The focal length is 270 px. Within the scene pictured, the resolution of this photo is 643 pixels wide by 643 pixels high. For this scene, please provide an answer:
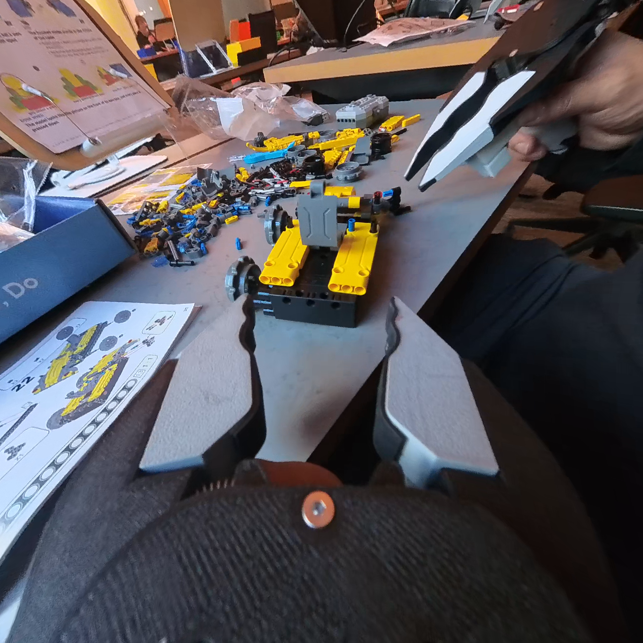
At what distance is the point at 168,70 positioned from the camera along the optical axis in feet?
11.63

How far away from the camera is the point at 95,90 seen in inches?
17.70

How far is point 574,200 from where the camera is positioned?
1.36 m

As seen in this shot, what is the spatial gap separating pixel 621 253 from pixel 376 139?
1.04 m

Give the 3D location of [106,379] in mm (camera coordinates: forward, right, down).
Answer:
(184, -146, 39)

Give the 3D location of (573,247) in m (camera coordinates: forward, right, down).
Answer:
(0.937, 0.875, -0.256)

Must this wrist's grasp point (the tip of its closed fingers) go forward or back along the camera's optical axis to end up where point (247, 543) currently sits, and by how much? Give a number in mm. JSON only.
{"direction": "back", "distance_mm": 107}

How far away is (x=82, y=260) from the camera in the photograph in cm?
25.0

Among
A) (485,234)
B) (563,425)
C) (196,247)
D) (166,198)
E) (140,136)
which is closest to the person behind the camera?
(563,425)

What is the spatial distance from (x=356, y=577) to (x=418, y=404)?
0.04 meters

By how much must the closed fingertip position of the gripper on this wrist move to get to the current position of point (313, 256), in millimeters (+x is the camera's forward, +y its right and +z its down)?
(45, -6, -33)

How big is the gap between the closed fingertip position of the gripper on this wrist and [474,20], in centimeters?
90.4

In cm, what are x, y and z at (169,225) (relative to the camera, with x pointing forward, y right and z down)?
(32.9, -18.6, -11.8)

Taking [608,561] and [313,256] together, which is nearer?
[608,561]

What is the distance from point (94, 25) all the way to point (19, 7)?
113mm

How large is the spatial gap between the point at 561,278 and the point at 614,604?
1.061ft

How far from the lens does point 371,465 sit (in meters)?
0.14

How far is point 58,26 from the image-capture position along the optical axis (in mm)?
434

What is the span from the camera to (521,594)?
0.04m

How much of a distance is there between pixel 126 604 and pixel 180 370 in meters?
0.06

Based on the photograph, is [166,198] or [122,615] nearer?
[122,615]

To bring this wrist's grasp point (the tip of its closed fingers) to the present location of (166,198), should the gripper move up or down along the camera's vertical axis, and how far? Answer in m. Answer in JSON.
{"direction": "up", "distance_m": 0.176}

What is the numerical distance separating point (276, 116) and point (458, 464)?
67.9 centimetres

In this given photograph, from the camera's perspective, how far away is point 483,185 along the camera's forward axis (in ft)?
0.93

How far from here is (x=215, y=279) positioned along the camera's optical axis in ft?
0.81

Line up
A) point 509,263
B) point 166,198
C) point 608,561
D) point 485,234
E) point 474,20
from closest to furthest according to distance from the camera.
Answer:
point 608,561
point 485,234
point 509,263
point 166,198
point 474,20

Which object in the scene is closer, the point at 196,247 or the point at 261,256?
the point at 261,256
